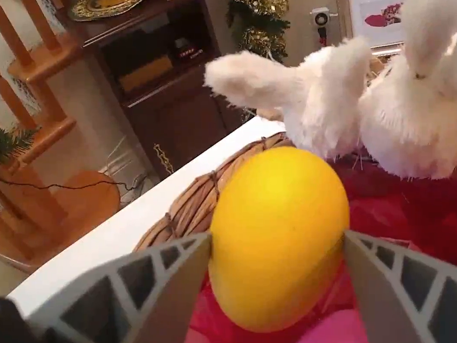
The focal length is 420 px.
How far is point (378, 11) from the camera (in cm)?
126.5
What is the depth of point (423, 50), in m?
0.15
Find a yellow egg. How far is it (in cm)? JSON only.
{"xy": [282, 210], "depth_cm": 11.3}
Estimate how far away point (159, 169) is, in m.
1.16
